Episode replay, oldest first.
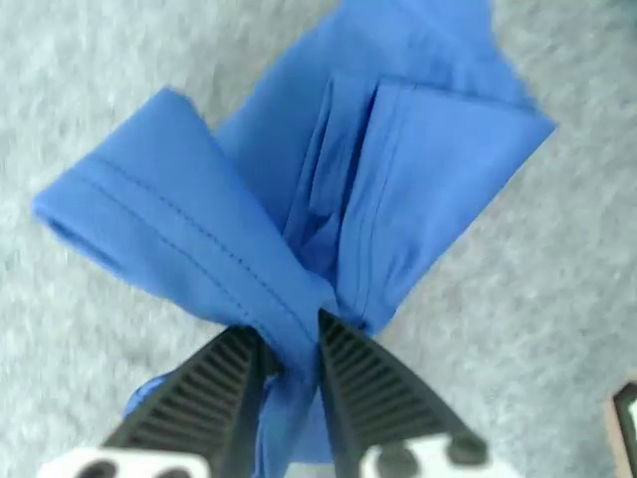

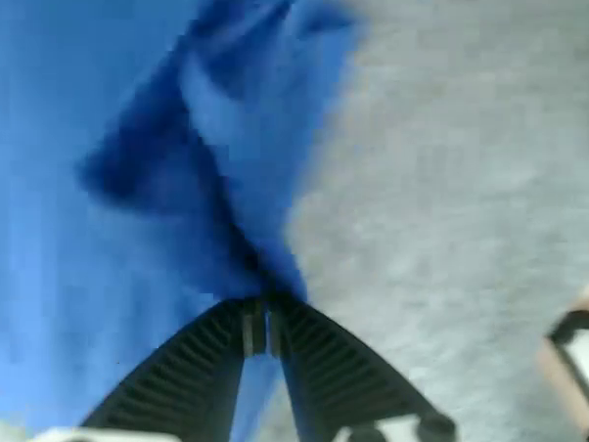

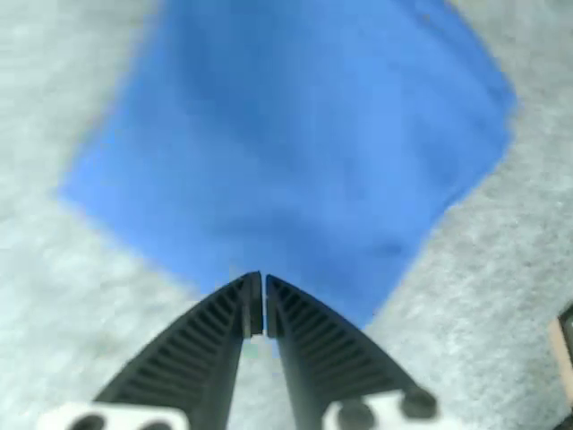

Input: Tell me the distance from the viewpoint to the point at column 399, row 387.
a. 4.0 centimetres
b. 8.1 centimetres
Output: b.
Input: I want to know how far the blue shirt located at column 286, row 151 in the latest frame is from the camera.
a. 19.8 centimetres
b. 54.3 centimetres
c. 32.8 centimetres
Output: a.
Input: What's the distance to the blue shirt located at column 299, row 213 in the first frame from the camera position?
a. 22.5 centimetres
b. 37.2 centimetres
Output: a.
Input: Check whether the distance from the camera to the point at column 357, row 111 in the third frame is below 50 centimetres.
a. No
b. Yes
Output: b.
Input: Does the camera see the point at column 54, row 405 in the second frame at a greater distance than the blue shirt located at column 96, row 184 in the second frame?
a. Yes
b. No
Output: a.
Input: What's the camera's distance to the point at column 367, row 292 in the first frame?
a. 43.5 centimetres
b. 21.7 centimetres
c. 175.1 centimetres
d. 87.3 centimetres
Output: b.
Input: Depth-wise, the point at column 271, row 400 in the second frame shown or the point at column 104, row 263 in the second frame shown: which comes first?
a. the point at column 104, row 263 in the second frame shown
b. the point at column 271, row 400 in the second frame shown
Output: a.
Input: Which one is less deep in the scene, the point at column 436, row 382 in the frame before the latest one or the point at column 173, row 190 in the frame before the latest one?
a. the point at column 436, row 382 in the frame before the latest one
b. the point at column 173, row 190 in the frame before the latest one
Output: b.
